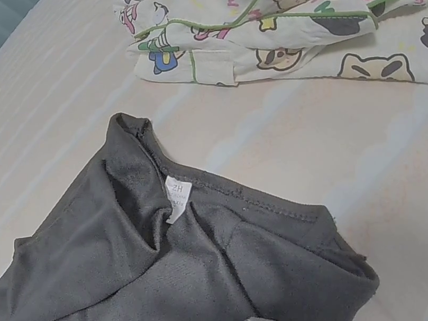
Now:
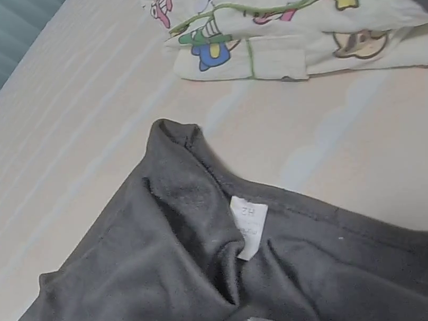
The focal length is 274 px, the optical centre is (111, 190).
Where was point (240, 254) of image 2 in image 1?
[168, 218]
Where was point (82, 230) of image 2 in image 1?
[52, 205]
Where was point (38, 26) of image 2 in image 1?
[20, 13]
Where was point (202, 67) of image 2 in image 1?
[156, 71]
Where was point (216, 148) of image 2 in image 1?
[160, 138]
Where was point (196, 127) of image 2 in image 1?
[147, 121]
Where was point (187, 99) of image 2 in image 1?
[143, 96]
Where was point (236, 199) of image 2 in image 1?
[169, 178]
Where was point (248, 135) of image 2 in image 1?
[185, 129]
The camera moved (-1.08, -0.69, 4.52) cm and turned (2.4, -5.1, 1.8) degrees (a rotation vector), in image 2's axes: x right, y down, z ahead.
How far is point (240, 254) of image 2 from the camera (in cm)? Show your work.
In image 1: (168, 218)
Lens distortion: too large to triangulate
Depth by eye: about 13.3 cm
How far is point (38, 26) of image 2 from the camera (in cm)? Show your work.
In image 1: (20, 13)
Lens distortion: too large to triangulate
Depth by eye: about 128.6 cm
